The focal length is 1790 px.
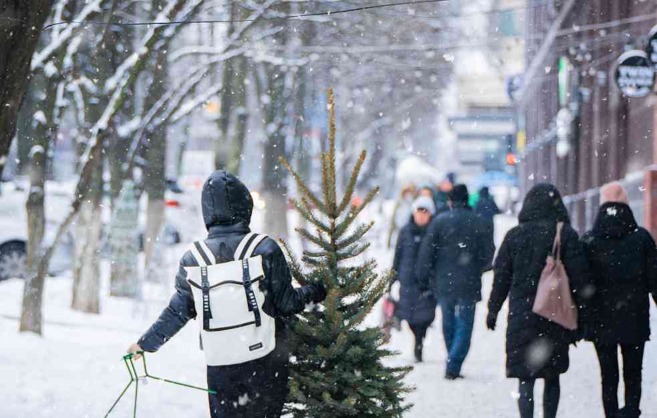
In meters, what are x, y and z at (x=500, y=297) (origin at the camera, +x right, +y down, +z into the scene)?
(1.21, 0.62, 12.53)

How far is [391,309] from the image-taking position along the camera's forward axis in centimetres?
2028

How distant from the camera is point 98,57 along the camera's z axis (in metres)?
26.9

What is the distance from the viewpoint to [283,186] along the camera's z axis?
4356 cm

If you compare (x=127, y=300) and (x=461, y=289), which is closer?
(x=461, y=289)

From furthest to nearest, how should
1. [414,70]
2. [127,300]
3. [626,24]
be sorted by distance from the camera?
1. [414,70]
2. [626,24]
3. [127,300]

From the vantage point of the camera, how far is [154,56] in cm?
3578

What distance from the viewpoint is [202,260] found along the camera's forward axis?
885 centimetres

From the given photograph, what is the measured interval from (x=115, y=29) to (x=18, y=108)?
15.9 metres

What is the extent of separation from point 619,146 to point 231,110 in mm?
8977

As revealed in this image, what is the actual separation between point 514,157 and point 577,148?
86.4 ft

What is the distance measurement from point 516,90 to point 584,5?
2609 centimetres

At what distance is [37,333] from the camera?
20.3 meters

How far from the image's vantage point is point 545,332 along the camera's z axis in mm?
12055

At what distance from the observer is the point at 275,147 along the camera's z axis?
41.8m

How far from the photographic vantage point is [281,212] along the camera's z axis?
43.2 metres

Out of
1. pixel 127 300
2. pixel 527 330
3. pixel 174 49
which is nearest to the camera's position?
pixel 527 330

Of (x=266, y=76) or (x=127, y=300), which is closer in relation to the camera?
(x=127, y=300)

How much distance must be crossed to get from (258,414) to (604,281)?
4.27 metres

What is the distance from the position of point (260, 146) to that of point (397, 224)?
1334 centimetres

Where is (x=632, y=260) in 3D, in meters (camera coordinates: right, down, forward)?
(2.12, 0.36, 12.48)

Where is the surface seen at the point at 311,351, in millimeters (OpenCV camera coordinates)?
(-89, 758, 9508)
